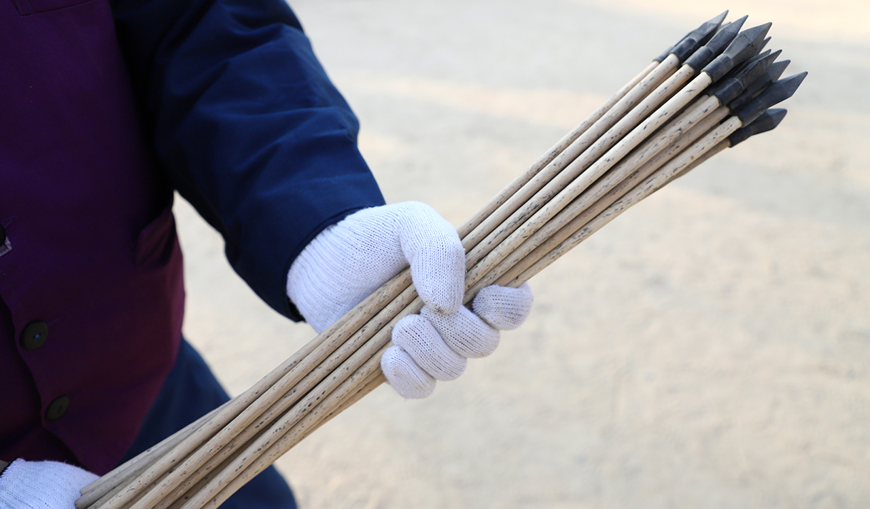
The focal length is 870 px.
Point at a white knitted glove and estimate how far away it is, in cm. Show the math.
Pixel: (431, 276)
Edge pixels: (313, 239), (497, 342)
Apparent span = sqrt((497 - 313)^2 + (342 - 239)^2) = 211 px
True span: about 12.5 cm
Distance = focal length * true span / apparent span = 870 * 12.5 / 211 = 51.5 cm
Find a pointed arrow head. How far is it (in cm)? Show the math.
Pixel: (770, 97)
Edge pixels: (739, 118), (805, 73)
Apparent span = sqrt((805 - 739)^2 + (118 - 73)^2) = 80 px
True span: about 4.2 cm
Distance = focal length * true span / apparent span = 870 * 4.2 / 80 = 45.7 cm
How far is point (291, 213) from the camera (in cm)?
52.4
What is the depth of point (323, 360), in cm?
52.3
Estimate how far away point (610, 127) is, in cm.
49.7
